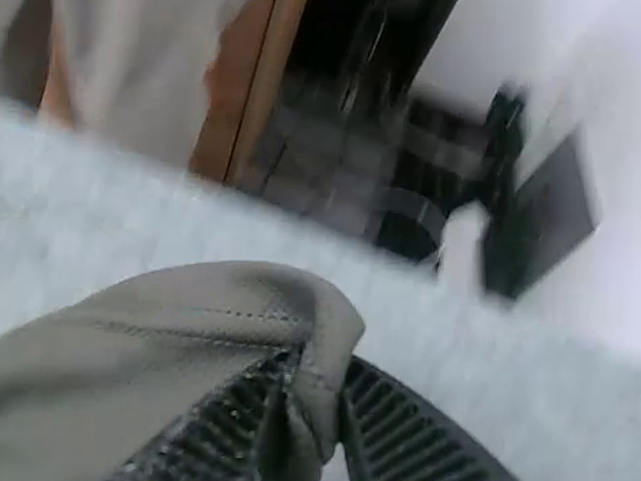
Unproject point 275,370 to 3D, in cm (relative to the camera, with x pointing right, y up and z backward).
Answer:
(-0.9, -2.6, -12.2)

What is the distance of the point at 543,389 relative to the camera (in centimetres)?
29.2

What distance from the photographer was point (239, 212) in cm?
30.3

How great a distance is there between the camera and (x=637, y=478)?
0.28 meters

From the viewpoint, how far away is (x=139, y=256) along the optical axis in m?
0.28

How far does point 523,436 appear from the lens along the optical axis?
275 mm

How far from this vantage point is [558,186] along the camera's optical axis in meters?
0.86

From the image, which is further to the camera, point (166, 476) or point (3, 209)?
point (3, 209)

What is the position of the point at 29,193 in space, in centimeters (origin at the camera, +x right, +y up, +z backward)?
(-13.0, 2.1, -28.3)

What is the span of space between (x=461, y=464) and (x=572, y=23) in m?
1.09

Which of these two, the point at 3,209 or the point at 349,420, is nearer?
the point at 349,420

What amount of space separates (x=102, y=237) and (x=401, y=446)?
215 mm

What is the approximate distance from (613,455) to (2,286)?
280mm

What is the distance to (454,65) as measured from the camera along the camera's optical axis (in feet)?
4.01

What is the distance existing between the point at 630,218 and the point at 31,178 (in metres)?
0.61

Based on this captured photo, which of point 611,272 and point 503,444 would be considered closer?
point 503,444

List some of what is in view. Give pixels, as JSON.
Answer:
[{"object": "dark olive shirt", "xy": [84, 385]}, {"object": "wooden post", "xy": [266, 57]}]

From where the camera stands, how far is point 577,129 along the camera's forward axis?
2.846ft
